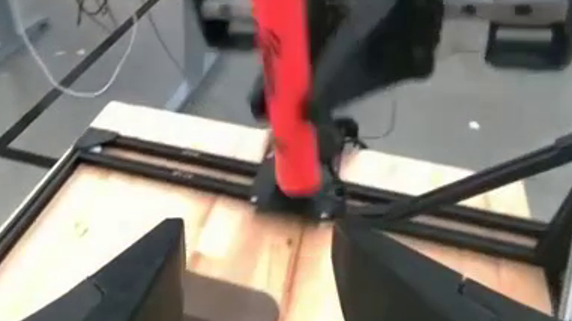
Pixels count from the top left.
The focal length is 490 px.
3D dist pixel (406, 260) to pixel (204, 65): 9 ft
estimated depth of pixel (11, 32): 9 ft
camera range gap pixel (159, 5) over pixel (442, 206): 9 ft
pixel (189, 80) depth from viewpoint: 8 ft
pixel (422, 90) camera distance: 9 ft
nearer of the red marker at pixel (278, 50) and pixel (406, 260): Pixel (406, 260)
